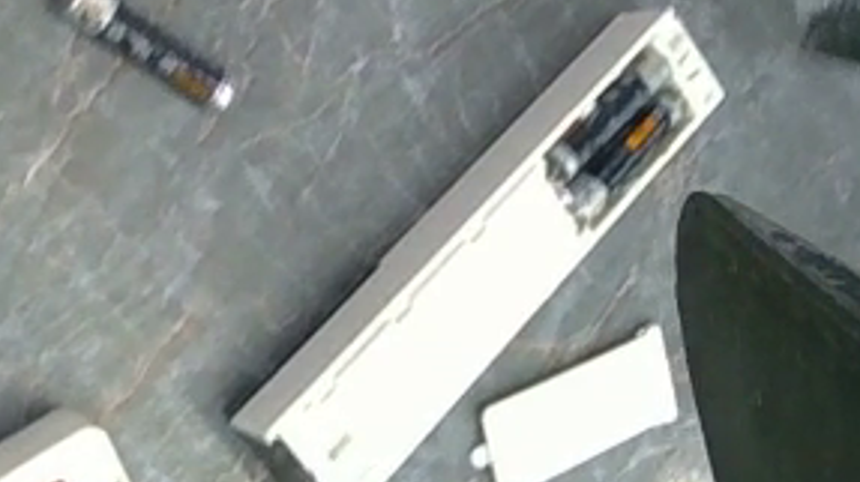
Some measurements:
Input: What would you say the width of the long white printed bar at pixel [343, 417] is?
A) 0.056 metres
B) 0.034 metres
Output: B
